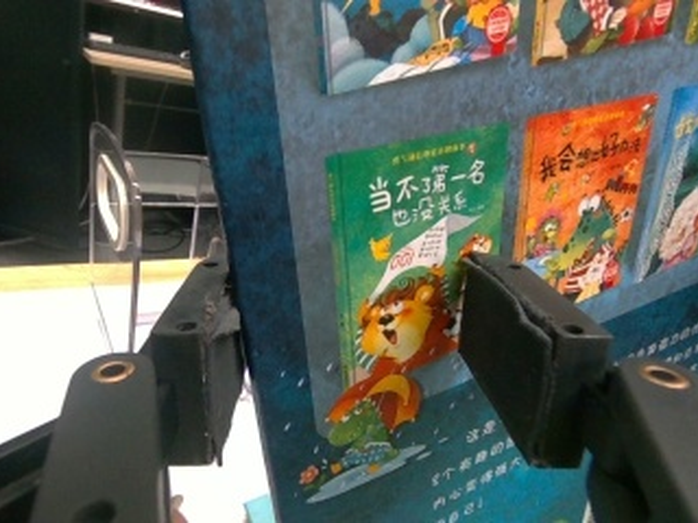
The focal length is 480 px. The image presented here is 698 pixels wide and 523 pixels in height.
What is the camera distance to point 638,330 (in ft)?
0.553

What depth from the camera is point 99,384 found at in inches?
2.44

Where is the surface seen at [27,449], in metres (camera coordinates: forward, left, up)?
(0.058, 0.042, -0.025)

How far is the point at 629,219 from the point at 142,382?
0.127 meters

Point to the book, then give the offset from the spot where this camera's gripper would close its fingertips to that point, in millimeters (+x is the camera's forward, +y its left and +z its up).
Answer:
(415, 219), offset (-21, -13, 16)

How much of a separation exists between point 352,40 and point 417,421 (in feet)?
0.282

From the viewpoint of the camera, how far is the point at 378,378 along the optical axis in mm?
102

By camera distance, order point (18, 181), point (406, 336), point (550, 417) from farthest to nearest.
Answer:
1. point (18, 181)
2. point (406, 336)
3. point (550, 417)

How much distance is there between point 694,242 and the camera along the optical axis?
6.34 inches

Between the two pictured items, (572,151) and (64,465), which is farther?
(572,151)

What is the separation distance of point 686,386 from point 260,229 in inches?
2.58

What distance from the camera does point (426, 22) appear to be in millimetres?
83

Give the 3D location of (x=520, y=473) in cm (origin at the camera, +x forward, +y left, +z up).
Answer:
(16.2, -5.6, -7.1)

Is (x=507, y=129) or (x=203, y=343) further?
(x=507, y=129)

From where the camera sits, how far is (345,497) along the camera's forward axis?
0.377 ft

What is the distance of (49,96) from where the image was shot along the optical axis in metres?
1.343

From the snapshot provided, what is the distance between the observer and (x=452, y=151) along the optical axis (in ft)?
0.301
